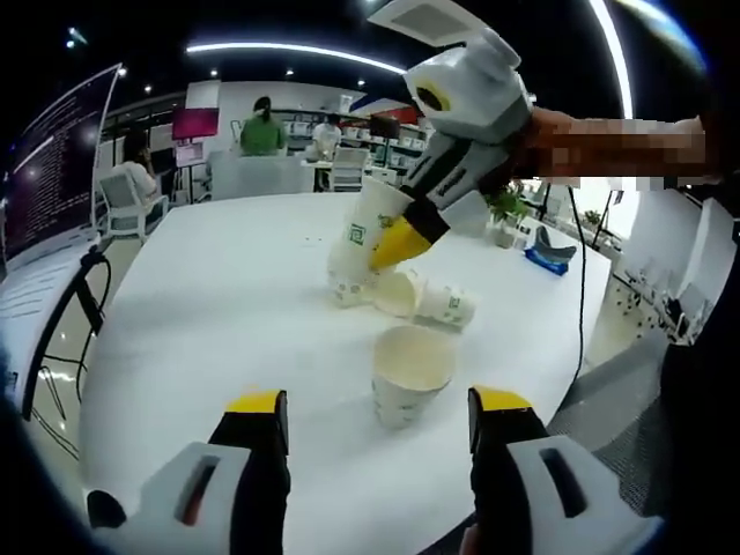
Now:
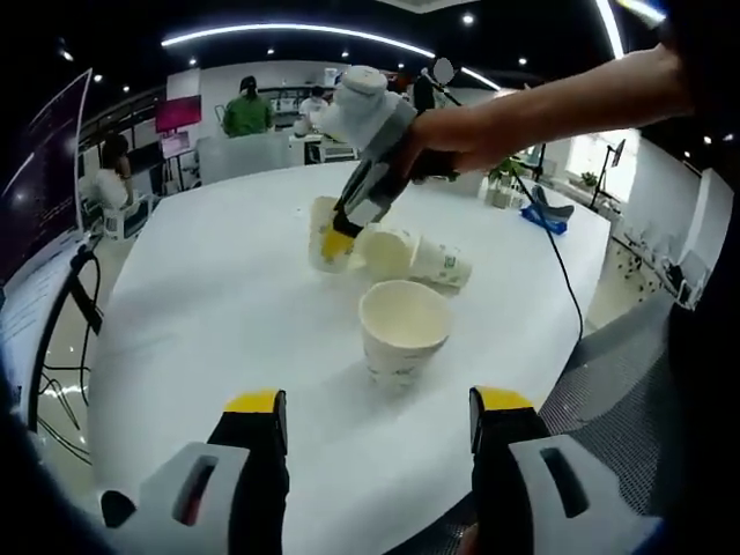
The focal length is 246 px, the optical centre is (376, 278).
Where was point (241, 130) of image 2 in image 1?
[252, 149]
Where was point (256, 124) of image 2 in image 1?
[267, 145]
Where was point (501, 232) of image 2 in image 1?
[504, 273]
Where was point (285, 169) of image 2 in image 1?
[294, 194]
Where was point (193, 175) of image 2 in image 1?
[203, 187]
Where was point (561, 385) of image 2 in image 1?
[557, 423]
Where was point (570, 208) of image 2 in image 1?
[572, 249]
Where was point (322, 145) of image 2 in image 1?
[331, 172]
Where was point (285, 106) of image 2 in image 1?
[298, 130]
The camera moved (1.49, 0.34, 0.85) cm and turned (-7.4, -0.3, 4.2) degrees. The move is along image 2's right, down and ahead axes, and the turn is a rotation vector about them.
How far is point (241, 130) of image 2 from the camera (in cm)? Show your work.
Match in image 1: (252, 149)
Lens distortion: too large to triangulate
Estimated depth ≈ 166.4 cm
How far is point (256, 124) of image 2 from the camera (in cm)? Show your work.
Match in image 1: (267, 145)
Lens distortion: too large to triangulate
Estimated depth ≈ 171.5 cm
